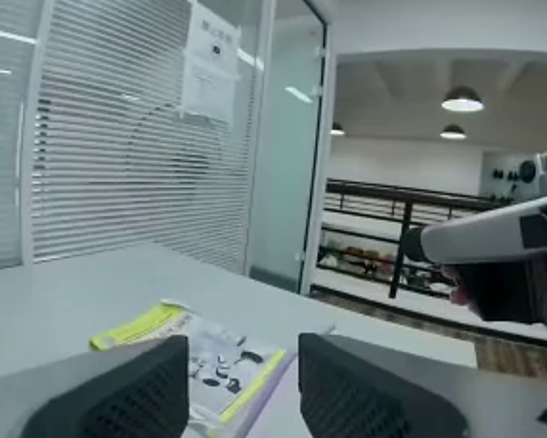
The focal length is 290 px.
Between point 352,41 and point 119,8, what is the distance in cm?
212.1

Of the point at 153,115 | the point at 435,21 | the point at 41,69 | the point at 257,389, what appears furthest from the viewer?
the point at 435,21

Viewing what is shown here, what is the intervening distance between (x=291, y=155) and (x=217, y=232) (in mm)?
940

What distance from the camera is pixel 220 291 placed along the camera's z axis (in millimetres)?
697

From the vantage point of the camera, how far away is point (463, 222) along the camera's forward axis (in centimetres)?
16.5

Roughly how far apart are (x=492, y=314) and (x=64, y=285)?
2.480 feet

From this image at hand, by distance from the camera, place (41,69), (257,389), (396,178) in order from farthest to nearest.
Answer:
1. (396,178)
2. (41,69)
3. (257,389)

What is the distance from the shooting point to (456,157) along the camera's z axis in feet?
18.689

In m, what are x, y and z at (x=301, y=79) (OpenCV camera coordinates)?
(0.219, -1.024, 1.988)

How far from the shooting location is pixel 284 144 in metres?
1.907

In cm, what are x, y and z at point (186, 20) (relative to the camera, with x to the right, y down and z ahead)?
(-32.7, -77.8, 94.4)

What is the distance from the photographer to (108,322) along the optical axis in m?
0.479

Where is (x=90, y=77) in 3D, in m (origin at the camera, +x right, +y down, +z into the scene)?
(-0.535, -0.418, 0.694)

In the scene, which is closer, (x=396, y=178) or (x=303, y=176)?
(x=303, y=176)

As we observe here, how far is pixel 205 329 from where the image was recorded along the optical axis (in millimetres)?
490

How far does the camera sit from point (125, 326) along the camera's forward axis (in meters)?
0.458

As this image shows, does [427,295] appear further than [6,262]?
Yes

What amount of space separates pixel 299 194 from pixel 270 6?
1.334 m

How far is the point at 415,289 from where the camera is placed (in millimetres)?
2622

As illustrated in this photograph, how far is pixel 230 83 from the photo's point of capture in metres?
1.238

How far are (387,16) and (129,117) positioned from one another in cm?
235.6

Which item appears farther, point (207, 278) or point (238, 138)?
point (238, 138)

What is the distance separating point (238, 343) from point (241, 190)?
3.522 feet
